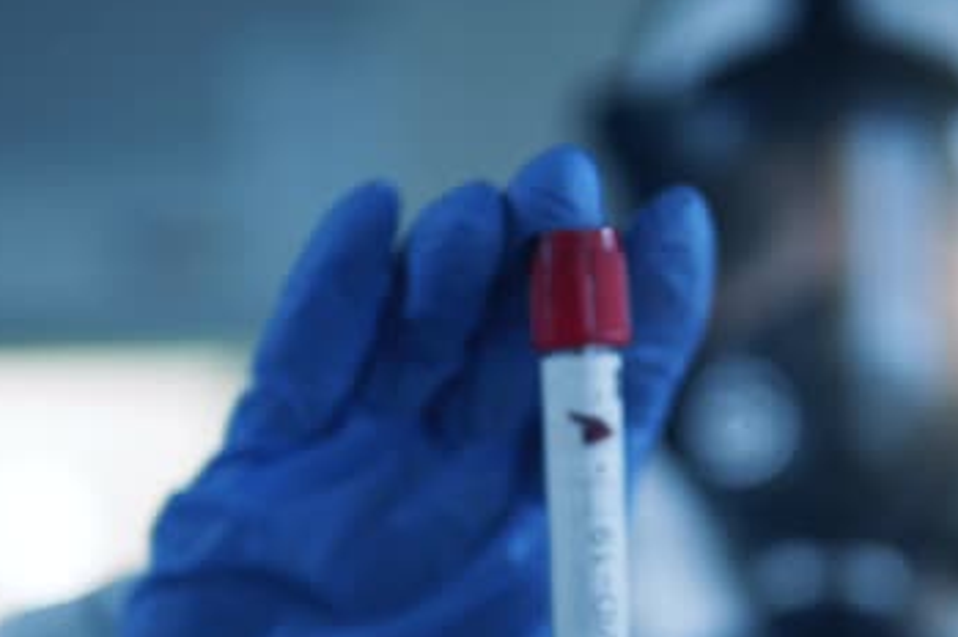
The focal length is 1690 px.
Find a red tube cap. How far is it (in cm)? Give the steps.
Location: (580, 292)
Edges: (577, 347), (583, 232)
Size in the image = √((583 - 577)² + (347 - 232)²) = 115 px
Actual size ≈ 2.1 cm
Distance from the camera = focal length · actual size / size in the image = 1690 · 2.1 / 115 = 30.9 cm
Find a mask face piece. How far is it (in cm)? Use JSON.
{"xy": [846, 465], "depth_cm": 57.5}
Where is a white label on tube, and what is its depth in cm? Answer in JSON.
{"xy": [588, 536], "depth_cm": 31.4}
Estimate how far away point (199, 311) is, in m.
0.601
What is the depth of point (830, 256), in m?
0.568
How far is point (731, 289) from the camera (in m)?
0.583
